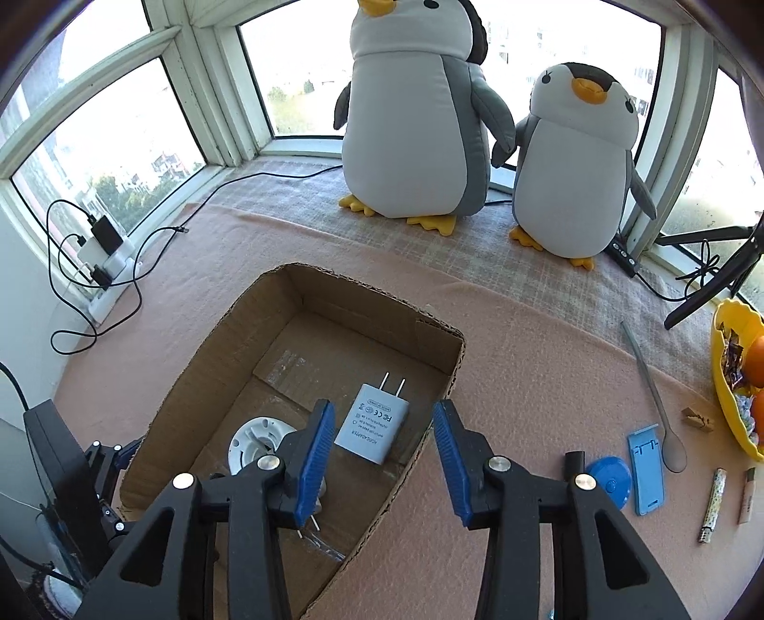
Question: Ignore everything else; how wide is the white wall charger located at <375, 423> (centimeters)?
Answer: I'd put it at 3.6 centimeters.

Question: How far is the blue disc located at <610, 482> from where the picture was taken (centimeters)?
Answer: The camera is 15.2 centimeters from the blue disc located at <610, 482>.

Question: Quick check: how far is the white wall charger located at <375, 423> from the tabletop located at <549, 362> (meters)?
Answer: It comes to 0.157 meters.

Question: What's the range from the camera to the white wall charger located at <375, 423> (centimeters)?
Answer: About 18.7 centimeters.

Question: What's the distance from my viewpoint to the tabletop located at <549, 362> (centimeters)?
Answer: It's 22.4 centimeters away.

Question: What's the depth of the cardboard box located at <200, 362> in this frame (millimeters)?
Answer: Roughly 198 millimeters from the viewpoint.

